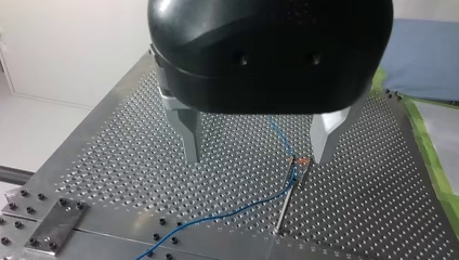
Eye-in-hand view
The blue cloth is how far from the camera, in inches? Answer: 46.8 inches
